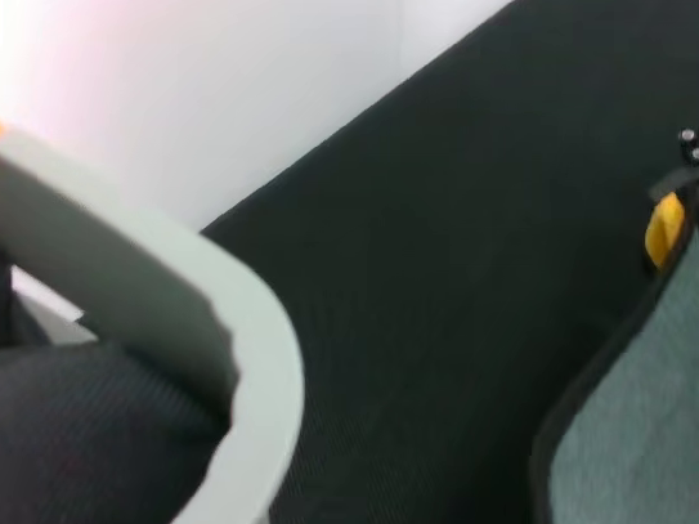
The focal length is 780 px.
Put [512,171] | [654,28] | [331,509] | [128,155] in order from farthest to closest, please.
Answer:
[654,28] → [512,171] → [128,155] → [331,509]

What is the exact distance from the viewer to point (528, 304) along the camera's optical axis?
42.8 centimetres

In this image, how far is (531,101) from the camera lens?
59.7cm

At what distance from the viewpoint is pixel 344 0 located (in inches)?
21.09

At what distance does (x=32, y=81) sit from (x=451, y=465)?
0.852 ft

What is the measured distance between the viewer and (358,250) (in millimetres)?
472

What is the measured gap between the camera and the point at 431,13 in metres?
0.634

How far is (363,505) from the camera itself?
338 mm

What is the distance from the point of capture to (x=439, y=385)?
1.270 feet

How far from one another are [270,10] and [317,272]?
16.3 centimetres

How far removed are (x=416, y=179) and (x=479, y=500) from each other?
24.8 centimetres

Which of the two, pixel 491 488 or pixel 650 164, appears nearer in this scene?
pixel 491 488

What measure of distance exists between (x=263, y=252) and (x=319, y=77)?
0.469ft

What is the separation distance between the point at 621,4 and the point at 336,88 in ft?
1.038

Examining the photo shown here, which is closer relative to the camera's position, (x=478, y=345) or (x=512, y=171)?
(x=478, y=345)

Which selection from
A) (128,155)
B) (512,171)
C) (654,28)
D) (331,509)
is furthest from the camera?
(654,28)

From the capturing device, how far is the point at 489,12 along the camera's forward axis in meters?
0.709

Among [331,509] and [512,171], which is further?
[512,171]

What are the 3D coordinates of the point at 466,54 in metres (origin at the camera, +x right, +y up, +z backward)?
(0.098, 0.174, -0.661)

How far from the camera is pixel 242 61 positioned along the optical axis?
1.564 ft

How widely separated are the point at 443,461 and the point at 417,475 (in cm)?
1.4

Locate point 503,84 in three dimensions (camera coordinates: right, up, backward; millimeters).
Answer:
(121, 140, -619)

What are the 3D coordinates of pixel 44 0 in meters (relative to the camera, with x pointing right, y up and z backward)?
(-0.137, 0.118, -0.359)
